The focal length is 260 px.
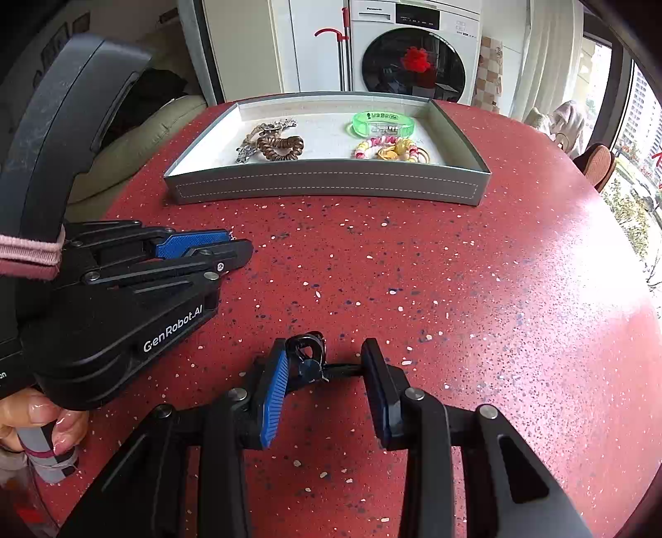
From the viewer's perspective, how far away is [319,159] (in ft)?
0.566

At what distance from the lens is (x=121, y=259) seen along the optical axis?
110mm

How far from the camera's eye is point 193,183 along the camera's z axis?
195mm

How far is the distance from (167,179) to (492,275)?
11.10 inches

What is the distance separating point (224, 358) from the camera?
13.5 cm

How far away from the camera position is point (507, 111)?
0.886 m

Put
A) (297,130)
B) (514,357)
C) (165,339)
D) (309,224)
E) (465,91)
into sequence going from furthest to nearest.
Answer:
1. (465,91)
2. (297,130)
3. (309,224)
4. (514,357)
5. (165,339)

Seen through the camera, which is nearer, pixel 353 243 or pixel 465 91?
pixel 353 243

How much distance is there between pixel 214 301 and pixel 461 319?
13.5cm

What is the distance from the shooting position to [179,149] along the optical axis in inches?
12.26

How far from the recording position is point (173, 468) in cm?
4.7

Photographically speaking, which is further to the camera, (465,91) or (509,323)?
(465,91)

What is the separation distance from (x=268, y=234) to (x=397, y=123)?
0.234 meters

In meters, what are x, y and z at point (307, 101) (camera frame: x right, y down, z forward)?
(-0.024, -0.259, 0.298)

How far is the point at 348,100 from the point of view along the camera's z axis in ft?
0.958

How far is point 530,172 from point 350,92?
27.0cm

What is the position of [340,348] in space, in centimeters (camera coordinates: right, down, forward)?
(0.9, 3.6, 13.5)

